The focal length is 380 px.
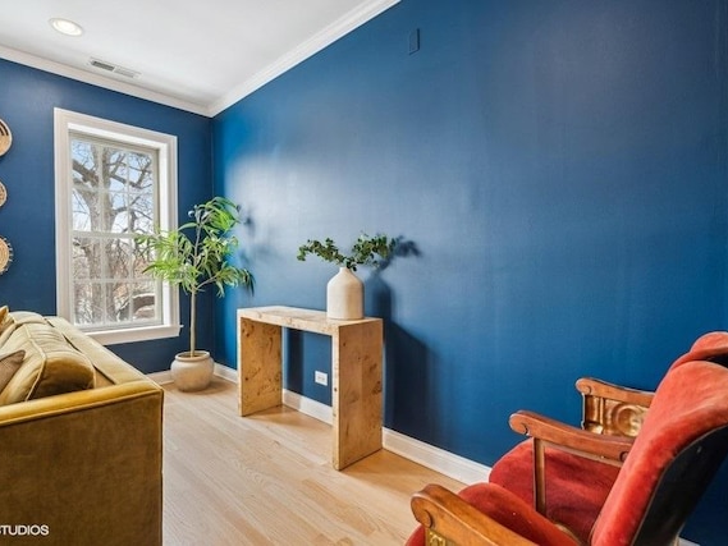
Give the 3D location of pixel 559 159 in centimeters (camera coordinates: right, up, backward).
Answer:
(85, 50, -171)

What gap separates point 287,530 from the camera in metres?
1.60

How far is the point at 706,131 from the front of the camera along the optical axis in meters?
1.40

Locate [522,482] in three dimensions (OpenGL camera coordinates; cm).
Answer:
(48, -64, -118)

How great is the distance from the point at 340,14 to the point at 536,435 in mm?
2609

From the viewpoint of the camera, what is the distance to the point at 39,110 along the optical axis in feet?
9.40

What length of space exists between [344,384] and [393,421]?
1.57 feet

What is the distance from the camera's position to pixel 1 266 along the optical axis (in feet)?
8.87

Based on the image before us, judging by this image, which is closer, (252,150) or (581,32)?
(581,32)

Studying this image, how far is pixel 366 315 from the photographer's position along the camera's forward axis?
2.47 m

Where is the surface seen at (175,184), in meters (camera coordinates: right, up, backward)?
(-1.83, 0.85, -3.63)

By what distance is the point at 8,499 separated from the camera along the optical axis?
3.22 ft

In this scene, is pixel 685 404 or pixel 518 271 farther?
pixel 518 271

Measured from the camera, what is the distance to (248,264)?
3.46 meters

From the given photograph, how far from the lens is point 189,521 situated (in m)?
1.65

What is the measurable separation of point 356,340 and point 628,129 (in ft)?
5.11

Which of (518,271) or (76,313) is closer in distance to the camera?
(518,271)

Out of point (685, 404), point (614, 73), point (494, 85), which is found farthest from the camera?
point (494, 85)

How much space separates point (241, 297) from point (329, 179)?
5.05 ft

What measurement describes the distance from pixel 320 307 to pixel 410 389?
0.90m

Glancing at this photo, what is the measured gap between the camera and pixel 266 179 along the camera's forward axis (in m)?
3.22

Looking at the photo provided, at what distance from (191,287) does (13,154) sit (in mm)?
1609

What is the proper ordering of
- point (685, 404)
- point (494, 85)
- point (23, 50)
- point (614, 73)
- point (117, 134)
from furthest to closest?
point (117, 134) > point (23, 50) > point (494, 85) > point (614, 73) > point (685, 404)
